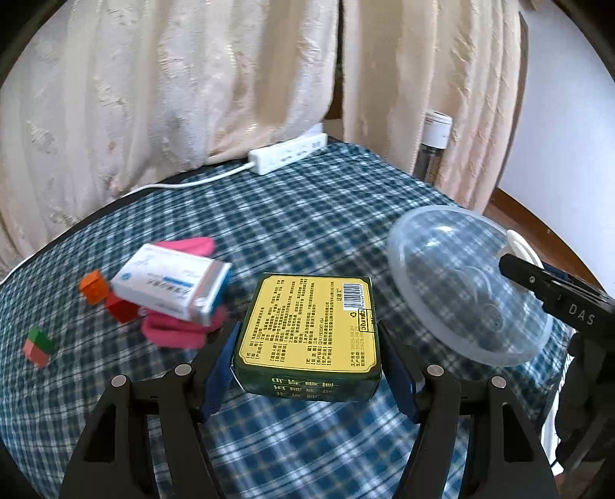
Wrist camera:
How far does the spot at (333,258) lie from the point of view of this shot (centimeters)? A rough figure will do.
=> 26 cm.
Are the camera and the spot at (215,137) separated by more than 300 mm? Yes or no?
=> Yes.
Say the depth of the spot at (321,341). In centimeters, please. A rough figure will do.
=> 10 cm.
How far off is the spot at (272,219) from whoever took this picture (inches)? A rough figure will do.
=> 12 in.
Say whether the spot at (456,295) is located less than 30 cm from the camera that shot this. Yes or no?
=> Yes.
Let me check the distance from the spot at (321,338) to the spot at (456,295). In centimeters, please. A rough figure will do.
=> 20 cm.
